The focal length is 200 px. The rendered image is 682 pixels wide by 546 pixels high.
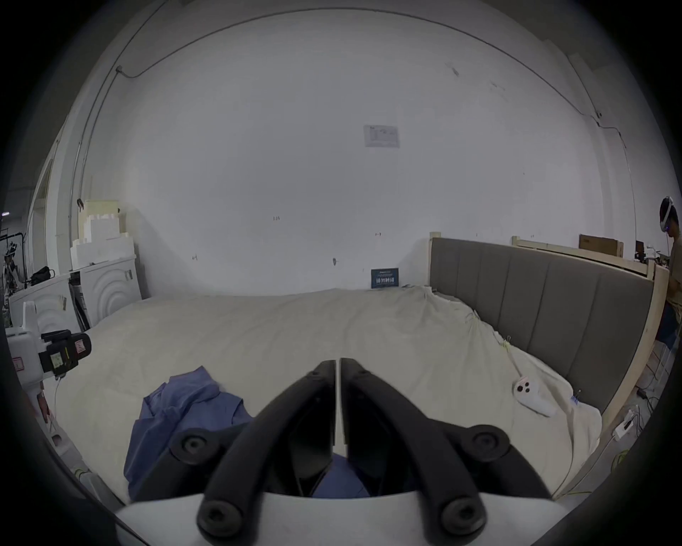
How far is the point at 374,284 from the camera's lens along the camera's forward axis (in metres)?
1.245

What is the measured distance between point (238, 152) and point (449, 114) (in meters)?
1.489

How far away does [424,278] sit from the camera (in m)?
1.253

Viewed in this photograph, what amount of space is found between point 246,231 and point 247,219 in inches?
2.88

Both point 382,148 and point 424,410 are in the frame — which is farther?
point 382,148

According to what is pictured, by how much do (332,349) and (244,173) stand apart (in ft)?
3.752

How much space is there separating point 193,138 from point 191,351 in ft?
4.720

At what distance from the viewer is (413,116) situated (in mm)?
1027

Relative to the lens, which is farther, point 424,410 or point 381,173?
point 381,173

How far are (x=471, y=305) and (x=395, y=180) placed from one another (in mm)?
838

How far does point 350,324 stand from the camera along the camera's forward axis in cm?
73.8

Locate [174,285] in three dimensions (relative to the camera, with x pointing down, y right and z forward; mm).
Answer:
(89, -1262, 1191)

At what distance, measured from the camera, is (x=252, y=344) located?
0.602m

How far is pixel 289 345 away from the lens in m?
0.611

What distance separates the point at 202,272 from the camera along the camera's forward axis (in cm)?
118.4

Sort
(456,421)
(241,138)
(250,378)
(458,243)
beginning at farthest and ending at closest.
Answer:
(241,138) > (458,243) > (250,378) > (456,421)

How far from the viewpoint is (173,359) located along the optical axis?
463 millimetres

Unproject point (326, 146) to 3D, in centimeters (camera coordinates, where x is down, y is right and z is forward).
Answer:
(-76.8, -9.2, 106.5)

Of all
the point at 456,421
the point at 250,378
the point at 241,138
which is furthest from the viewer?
the point at 241,138

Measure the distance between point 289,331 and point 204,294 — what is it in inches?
37.07

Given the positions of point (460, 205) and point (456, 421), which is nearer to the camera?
point (456, 421)

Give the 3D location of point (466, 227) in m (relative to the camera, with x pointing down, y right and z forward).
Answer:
(-0.315, 0.859, 1.196)

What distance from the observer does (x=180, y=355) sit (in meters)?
0.492
